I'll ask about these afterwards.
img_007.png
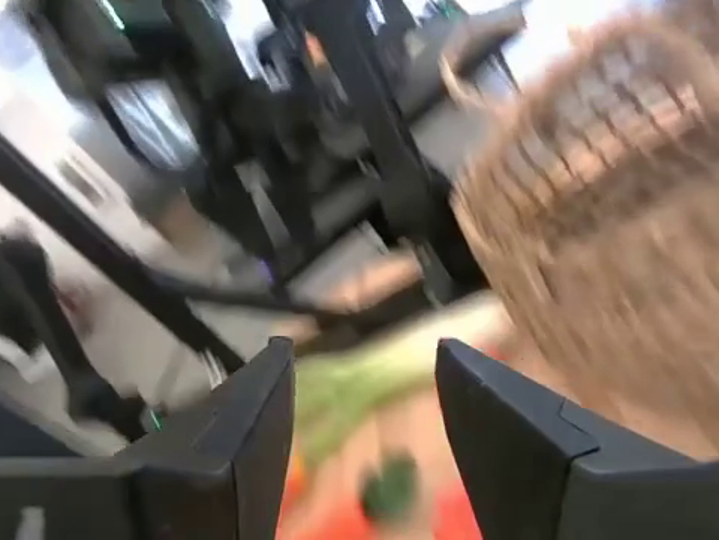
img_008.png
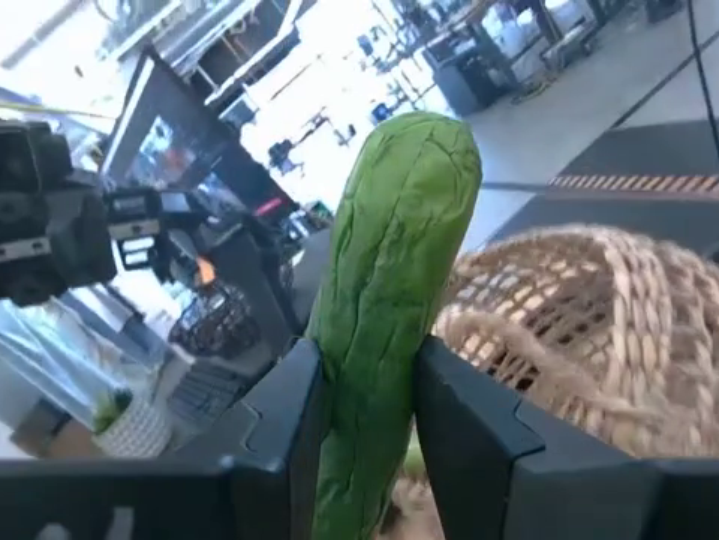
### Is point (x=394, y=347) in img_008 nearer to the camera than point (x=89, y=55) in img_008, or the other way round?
point (x=394, y=347) in img_008

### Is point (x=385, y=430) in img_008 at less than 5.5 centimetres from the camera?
no

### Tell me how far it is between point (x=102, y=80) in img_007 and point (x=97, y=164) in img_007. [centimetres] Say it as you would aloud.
four hundred ninety-five centimetres

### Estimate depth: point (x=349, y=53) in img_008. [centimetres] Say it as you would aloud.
four hundred sixty-three centimetres

